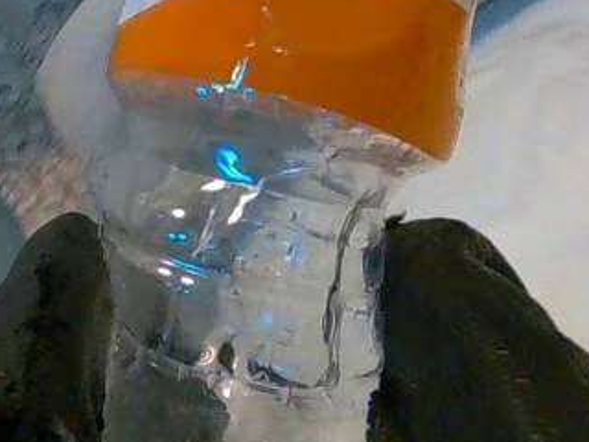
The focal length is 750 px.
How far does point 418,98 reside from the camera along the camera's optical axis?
0.291 feet

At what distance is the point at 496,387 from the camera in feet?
0.230

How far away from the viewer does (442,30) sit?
0.289 feet

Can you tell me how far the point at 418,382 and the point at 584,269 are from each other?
259mm

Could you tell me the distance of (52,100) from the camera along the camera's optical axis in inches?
21.24

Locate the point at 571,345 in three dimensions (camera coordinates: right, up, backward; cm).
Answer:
(2.5, -1.2, -7.5)

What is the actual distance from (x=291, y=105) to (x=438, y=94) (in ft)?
0.062

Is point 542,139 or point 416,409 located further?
point 542,139

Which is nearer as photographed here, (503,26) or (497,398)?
(497,398)

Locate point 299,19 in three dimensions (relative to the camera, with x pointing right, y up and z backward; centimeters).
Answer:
(0.0, 2.2, -8.2)

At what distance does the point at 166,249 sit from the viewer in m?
0.092

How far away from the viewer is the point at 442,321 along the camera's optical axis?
7.9 centimetres

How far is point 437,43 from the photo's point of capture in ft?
0.289

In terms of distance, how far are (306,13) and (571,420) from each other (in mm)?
47

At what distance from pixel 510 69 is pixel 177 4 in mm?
374

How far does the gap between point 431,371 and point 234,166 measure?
0.103 feet

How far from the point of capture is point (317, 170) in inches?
3.49

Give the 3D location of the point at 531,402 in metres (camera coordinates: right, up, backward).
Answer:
(0.020, -0.015, -0.068)

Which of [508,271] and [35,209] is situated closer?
[508,271]

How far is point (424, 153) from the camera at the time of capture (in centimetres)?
9.2

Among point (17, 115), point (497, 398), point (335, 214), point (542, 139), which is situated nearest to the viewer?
point (497, 398)

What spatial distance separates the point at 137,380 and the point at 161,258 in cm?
1.7

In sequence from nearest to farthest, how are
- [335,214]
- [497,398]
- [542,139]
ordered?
[497,398] → [335,214] → [542,139]
